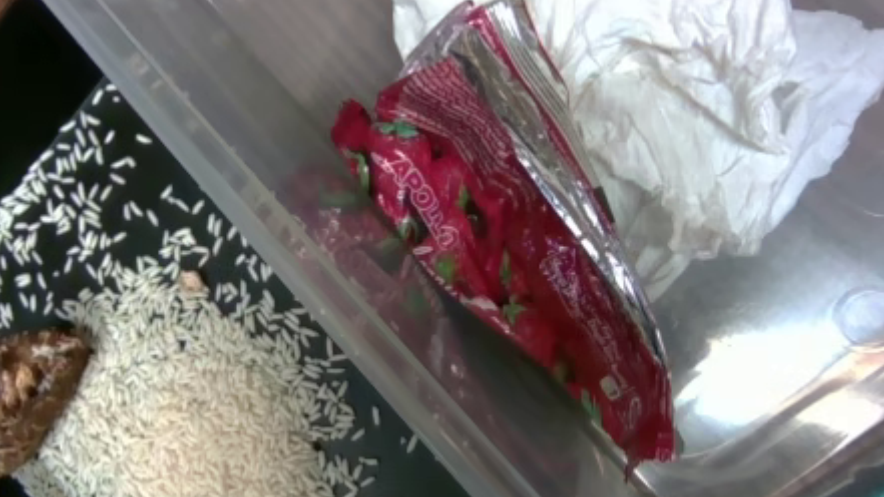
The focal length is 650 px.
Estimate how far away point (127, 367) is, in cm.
24.9
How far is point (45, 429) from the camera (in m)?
0.254
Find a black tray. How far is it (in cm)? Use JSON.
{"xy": [29, 79], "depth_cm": 22.6}
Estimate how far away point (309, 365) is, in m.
0.232
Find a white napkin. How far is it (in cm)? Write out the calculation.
Pixel: (724, 83)
Edges: (583, 143), (862, 29)
Span in the image = sqrt((862 - 583)^2 + (143 - 29)^2) = 301 px
Real span: about 7.4 cm
Distance from the camera = focal length * real span / span in the image = 650 * 7.4 / 301 = 16.0 cm
